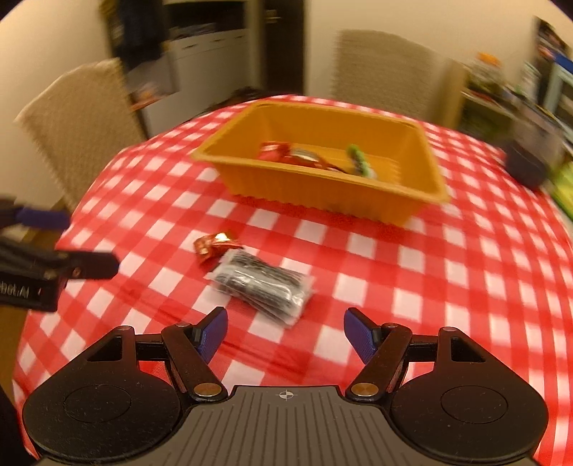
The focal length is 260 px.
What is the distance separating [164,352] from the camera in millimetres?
81

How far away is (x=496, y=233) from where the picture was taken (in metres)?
0.280

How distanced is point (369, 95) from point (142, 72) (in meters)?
2.011

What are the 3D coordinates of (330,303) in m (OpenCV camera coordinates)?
(0.038, 0.048, 0.226)

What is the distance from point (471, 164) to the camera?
1.301 feet

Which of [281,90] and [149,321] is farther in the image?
[281,90]

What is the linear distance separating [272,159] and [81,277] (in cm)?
27.2

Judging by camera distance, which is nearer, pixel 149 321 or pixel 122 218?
pixel 149 321

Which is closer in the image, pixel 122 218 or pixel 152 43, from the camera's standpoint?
pixel 122 218

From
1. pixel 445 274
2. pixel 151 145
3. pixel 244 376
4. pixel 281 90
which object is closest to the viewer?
pixel 244 376

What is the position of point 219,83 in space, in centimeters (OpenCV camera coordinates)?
(-68.4, -169.6, 232.7)

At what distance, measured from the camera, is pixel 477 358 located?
0.064 m

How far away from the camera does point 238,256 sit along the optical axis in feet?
0.782

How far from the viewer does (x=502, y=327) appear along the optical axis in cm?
19.5

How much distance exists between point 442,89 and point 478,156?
88.8cm

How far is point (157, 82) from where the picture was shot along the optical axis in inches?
71.34

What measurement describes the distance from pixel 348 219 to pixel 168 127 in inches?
89.10

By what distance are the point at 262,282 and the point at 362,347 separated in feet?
0.405

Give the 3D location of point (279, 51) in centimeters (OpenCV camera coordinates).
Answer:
(-7.4, -232.7, 254.6)

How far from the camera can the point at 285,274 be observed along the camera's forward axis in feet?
0.734

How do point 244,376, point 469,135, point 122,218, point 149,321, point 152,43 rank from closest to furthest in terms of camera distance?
point 244,376 < point 149,321 < point 122,218 < point 469,135 < point 152,43

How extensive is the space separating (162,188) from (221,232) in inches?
6.13

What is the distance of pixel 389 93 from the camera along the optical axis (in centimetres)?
96.5
